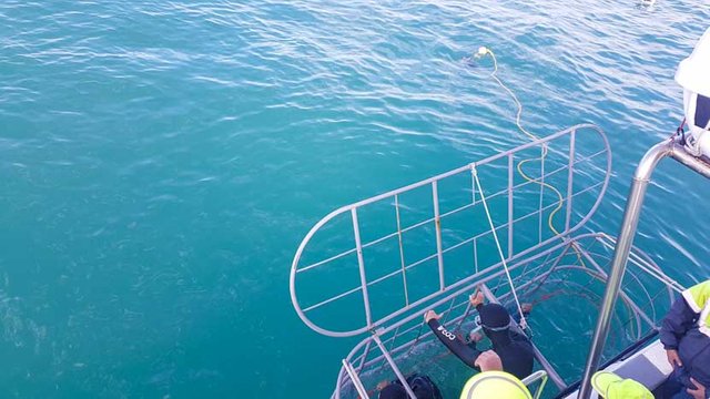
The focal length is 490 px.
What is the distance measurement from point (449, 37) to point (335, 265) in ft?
39.4

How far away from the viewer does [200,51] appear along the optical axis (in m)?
15.1

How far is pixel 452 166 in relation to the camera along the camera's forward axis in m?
11.8

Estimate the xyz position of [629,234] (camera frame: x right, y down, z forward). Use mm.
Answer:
(1611, 205, 2865)

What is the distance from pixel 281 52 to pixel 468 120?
255 inches

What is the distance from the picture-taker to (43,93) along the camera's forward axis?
40.3 ft

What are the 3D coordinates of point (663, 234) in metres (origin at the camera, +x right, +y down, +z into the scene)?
(6.50, 0.74, 10.27)

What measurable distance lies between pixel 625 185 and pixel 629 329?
4812 millimetres

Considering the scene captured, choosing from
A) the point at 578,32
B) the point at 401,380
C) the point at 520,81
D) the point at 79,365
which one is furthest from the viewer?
the point at 578,32

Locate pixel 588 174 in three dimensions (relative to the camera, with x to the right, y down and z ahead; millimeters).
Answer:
(5697, -609, 11914)

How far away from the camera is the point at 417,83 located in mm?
14891

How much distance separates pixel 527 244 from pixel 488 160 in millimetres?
4775

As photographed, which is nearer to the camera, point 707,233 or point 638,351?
point 638,351

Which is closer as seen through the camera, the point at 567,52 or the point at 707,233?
the point at 707,233

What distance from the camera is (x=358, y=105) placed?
1377 centimetres

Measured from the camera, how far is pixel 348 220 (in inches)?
394

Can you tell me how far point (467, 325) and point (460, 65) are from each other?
10.8 metres

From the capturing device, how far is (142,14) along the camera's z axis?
16453 millimetres

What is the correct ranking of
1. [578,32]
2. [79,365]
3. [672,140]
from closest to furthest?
[672,140], [79,365], [578,32]

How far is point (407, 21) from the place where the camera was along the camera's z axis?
61.5 ft

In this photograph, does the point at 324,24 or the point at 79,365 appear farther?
the point at 324,24

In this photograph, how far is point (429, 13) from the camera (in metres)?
19.8

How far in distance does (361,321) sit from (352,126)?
6110mm
